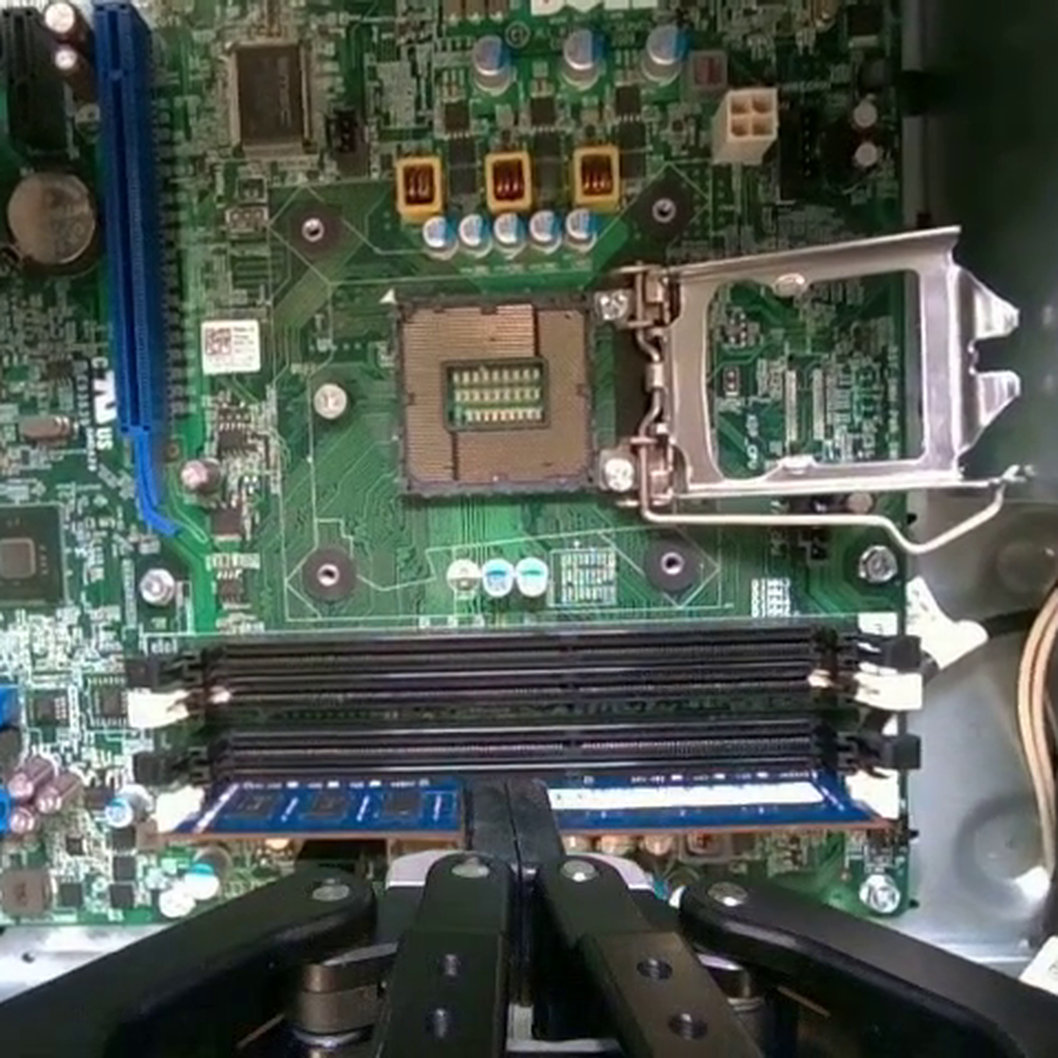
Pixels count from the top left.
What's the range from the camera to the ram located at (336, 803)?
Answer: 18.2 centimetres.
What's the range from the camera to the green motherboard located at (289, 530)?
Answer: 19.4 centimetres.
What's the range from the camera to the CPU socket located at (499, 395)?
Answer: 18.8 centimetres.
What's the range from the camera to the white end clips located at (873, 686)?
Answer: 17.3 centimetres.
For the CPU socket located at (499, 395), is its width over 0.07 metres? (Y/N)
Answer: N.
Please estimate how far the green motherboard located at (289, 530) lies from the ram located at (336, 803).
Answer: 6.0 centimetres.
